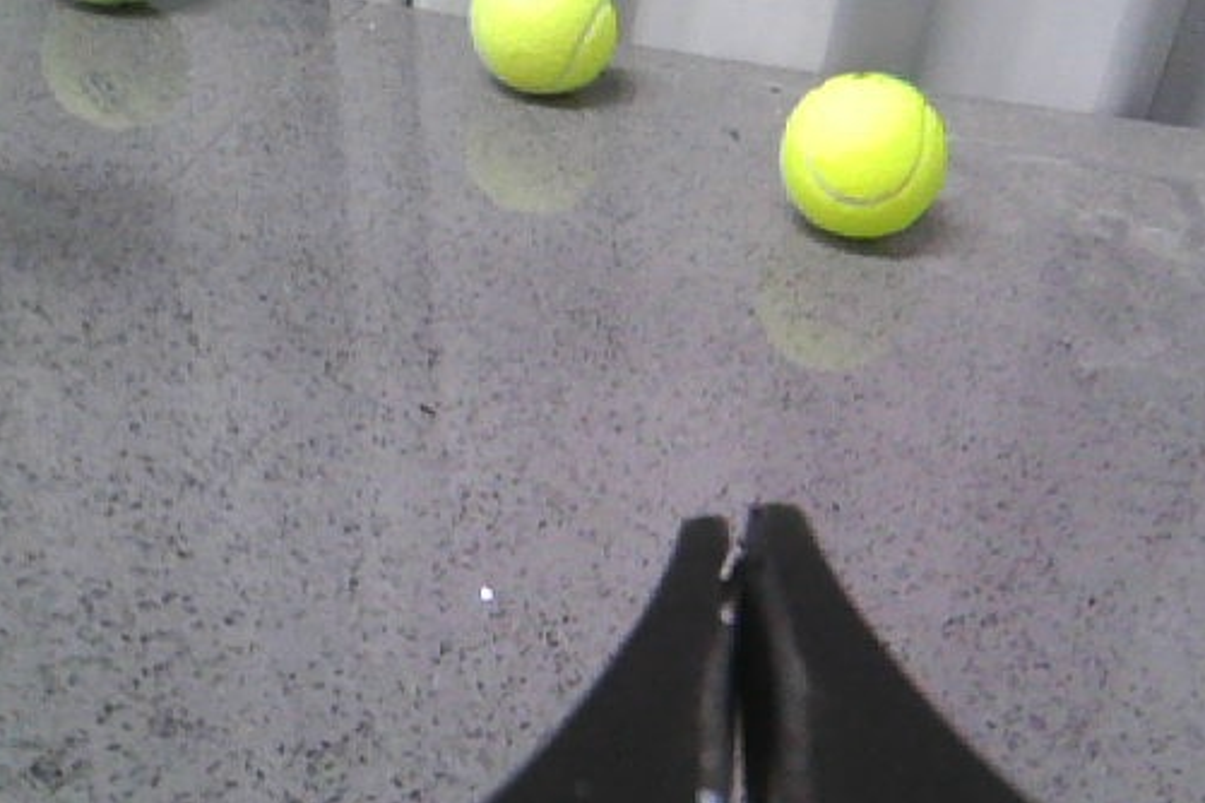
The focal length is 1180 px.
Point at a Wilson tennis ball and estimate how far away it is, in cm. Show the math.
Location: (542, 10)
Endpoints: (470, 20), (616, 20)
Size in the image = 616 - 470 = 146 px
True size ≈ 6.7 cm
Distance from the camera = focal length * true size / size in the image = 1180 * 6.7 / 146 = 54.2 cm
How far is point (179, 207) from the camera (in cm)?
42.2
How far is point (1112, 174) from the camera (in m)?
0.597
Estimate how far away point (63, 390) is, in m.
0.325
